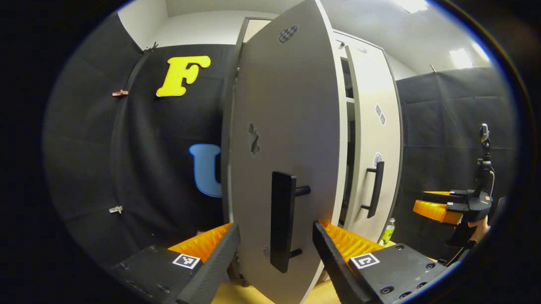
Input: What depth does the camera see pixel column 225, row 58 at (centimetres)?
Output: 78.9
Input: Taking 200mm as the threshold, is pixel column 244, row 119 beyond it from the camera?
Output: yes
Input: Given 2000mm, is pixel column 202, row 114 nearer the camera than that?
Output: yes
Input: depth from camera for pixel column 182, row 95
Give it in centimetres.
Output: 71.1
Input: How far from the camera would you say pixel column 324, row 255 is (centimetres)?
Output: 9.3
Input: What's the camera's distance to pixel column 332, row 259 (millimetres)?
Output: 77
